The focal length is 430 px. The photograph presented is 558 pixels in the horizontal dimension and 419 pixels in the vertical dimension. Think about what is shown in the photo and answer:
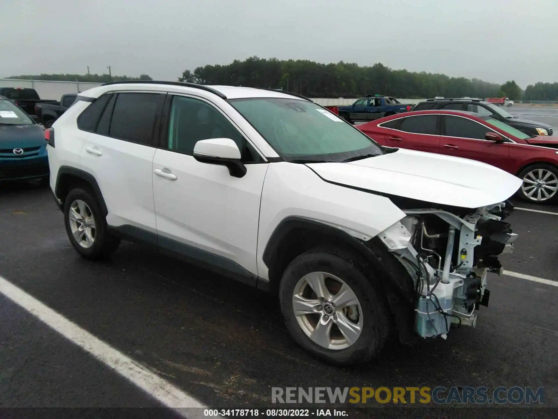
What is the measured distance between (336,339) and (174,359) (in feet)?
3.75

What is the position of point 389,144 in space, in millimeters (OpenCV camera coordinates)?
(2202, -1303, 8609)

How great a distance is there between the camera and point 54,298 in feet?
12.8

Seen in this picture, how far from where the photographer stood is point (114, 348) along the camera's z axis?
10.3ft

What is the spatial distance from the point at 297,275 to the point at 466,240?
3.59 feet

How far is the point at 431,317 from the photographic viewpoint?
256cm

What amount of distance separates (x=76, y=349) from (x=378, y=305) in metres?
2.18

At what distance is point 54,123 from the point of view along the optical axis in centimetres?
489

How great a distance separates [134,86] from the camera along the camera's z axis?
4.22m

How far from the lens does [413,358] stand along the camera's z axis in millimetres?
3092

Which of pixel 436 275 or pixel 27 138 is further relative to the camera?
pixel 27 138

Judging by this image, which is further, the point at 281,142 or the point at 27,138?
the point at 27,138

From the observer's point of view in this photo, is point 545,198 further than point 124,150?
Yes

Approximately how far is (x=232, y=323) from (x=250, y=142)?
1476mm

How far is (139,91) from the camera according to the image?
414 centimetres

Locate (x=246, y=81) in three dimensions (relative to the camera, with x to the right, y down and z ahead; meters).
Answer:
(-0.97, -3.78, 12.73)

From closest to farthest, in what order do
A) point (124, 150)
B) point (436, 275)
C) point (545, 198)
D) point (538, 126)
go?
point (436, 275) < point (124, 150) < point (545, 198) < point (538, 126)

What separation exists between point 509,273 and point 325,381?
2.88m

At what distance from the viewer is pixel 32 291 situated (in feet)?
13.2

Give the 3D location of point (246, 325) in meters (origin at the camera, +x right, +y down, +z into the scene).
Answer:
(-0.26, 0.94, 3.50)

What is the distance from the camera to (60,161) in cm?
459

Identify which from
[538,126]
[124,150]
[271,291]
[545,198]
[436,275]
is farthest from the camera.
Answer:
[538,126]

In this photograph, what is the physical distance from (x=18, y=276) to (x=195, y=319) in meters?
2.11
